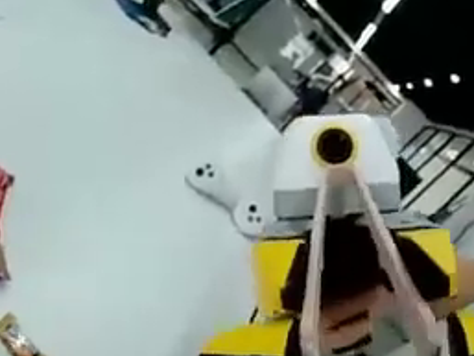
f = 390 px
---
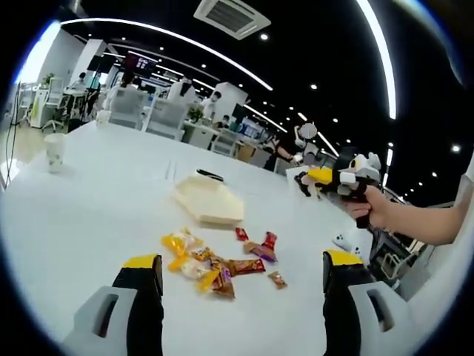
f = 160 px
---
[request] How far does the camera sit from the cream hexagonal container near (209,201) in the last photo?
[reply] approx. 44.8 cm
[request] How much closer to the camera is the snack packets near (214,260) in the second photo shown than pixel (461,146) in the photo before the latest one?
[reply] 455.8 cm
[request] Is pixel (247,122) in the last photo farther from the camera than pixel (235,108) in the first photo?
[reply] yes
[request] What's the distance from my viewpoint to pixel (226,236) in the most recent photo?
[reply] approx. 34.9 cm
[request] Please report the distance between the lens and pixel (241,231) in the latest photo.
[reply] approx. 37.8 cm
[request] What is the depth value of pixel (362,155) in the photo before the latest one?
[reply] approx. 22.1 cm
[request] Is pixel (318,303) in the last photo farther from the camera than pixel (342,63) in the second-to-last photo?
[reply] no
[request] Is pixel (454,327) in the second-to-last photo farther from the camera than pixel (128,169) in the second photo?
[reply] no
